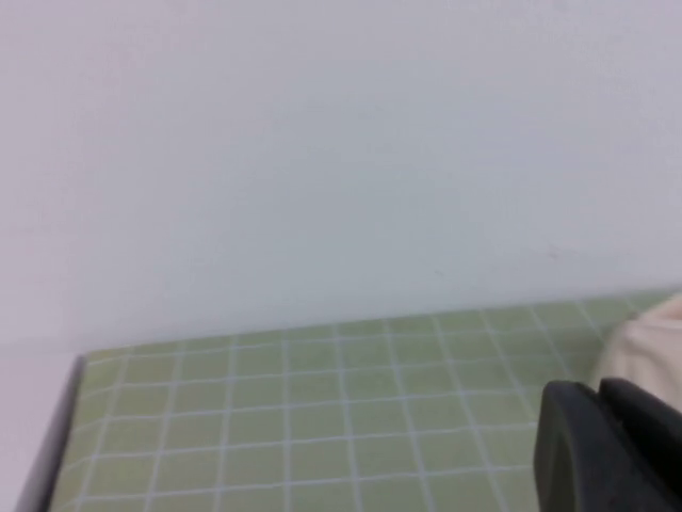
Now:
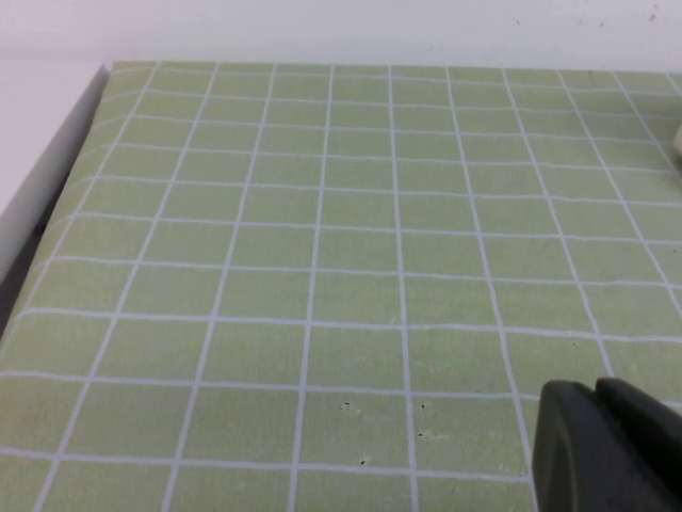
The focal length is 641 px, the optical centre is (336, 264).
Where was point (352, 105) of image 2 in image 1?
[306, 375]
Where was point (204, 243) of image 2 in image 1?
out of view
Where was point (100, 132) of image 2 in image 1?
[79, 442]
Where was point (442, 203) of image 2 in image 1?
[395, 485]
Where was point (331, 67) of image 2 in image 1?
[285, 332]
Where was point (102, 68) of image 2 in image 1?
[77, 359]
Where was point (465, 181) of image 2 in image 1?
[413, 455]
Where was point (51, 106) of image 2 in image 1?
[33, 416]
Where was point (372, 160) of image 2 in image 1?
[329, 440]
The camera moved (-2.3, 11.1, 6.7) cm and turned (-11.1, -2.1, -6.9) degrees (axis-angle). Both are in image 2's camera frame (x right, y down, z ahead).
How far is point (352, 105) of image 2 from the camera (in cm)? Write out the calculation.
Match in image 1: (306, 375)
Lens distortion: small
Without the rotation = (306, 375) rotated by (11.1, 2.1, 6.9) degrees = (324, 247)
Disparity in y = 247 - 105 = 142 px
Pixels from centre = 247 - 264 = -17 px
Depth = (focal length × move down - pixels from centre × move ahead) / disparity = (641 × 11.1 - (-17) × 6.7) / 142 = (7115.1 - (-113.9)) / 142 = 7229 / 142 = 50.9 cm
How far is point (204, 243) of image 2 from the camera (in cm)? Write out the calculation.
Match in image 1: out of view, so can't triangulate
Depth by eye ≈ 37.9 cm
